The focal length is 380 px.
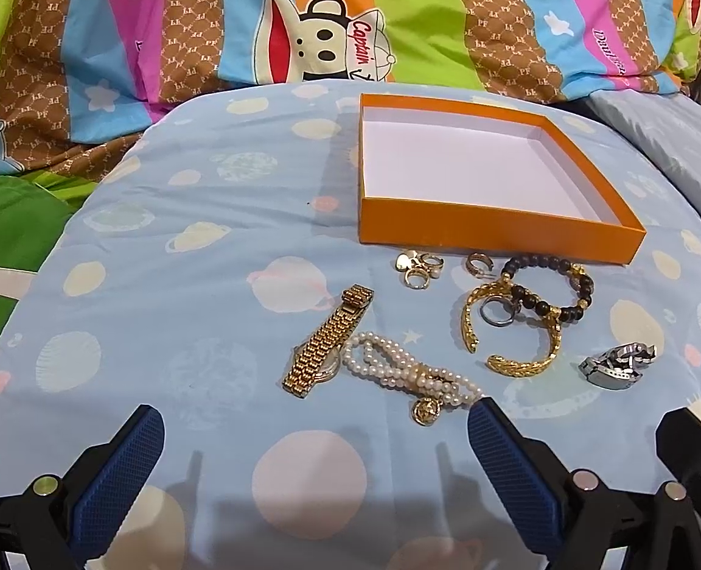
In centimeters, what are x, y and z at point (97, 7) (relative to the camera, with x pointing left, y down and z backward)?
(36.8, -43.2, -35.0)

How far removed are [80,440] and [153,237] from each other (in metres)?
0.150

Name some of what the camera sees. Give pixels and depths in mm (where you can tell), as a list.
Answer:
- dark bead bracelet (555,289)
- gold chain bracelet (513,365)
- silver watch (616,365): 164 mm
- empty orange box (495,237): 221 mm
- gold watch (327,340): 183 mm
- pearl bracelet (404,373)

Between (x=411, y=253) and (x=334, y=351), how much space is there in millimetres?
82

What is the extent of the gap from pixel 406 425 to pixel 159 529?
0.117m

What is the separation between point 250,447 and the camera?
14.6 cm

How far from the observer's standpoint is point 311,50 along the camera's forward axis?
466 millimetres

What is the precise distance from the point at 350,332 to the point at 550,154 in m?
0.302

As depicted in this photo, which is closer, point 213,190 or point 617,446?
point 617,446

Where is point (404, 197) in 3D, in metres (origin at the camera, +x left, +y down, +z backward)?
(-0.040, -0.064, -0.267)

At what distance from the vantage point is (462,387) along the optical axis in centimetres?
16.5

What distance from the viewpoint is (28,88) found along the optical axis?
34.6cm

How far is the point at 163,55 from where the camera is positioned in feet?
1.560

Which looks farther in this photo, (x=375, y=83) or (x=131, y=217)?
(x=375, y=83)

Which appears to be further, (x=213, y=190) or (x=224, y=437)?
(x=213, y=190)

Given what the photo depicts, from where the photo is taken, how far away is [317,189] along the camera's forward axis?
0.275 meters

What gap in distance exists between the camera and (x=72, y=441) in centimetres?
13.6

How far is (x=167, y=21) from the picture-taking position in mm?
460
